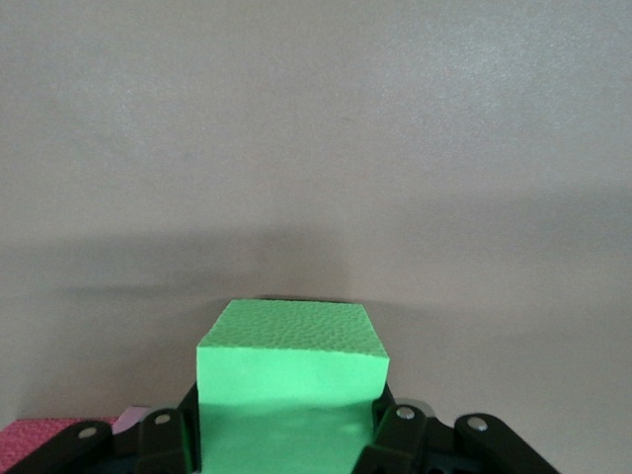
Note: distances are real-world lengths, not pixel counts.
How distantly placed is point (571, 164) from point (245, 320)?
158 millimetres

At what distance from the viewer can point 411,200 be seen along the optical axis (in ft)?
0.58

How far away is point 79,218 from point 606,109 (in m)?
0.25

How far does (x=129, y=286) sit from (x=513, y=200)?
7.46 inches

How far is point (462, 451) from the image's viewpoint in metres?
0.10

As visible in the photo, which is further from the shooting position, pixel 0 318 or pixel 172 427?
pixel 0 318

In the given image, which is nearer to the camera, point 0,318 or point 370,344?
point 370,344

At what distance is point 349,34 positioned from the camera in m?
0.17

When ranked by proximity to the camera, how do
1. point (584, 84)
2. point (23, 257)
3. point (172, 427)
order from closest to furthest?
1. point (172, 427)
2. point (584, 84)
3. point (23, 257)

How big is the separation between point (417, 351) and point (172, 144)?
0.506 ft

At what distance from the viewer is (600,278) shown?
0.18 meters

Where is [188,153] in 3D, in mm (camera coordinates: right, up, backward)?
(-61, 40, -177)

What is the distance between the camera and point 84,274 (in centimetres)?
19.0

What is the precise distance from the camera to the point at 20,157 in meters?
0.18

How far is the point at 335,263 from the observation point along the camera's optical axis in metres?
0.18

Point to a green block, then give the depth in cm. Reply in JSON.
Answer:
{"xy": [290, 381], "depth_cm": 11.8}

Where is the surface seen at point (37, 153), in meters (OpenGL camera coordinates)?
(-0.134, 0.041, -0.180)

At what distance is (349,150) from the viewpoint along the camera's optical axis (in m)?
0.17
